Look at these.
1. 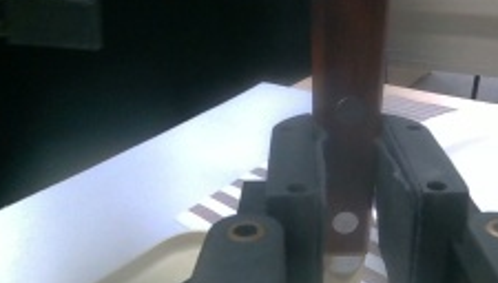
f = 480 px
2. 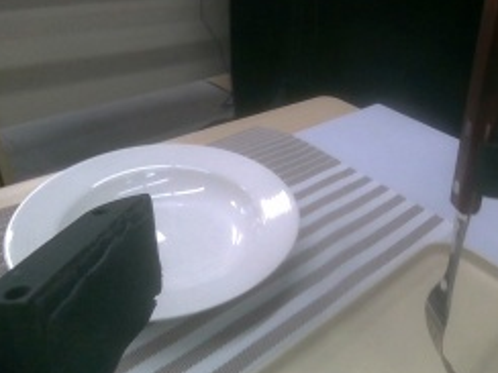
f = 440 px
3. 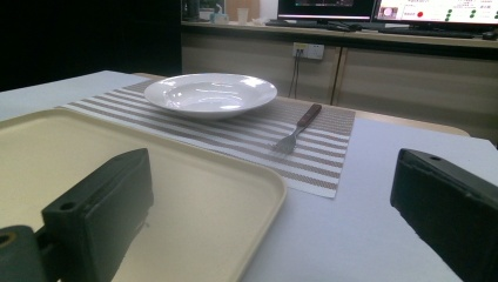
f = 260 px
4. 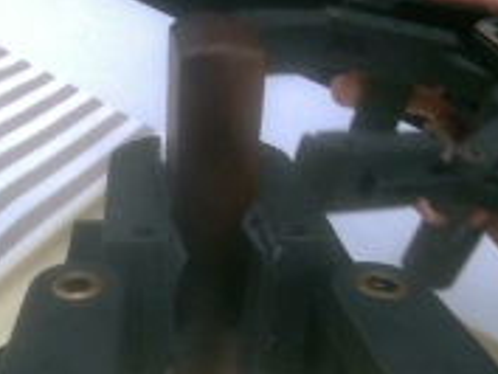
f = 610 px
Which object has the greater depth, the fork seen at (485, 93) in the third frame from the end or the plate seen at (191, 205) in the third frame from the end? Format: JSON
{"value": "plate"}
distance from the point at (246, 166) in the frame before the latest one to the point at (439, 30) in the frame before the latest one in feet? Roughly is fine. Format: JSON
{"value_ft": 6}
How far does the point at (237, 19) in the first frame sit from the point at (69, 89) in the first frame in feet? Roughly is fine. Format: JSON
{"value_ft": 2}
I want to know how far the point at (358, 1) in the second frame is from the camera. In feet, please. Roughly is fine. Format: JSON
{"value_ft": 4}
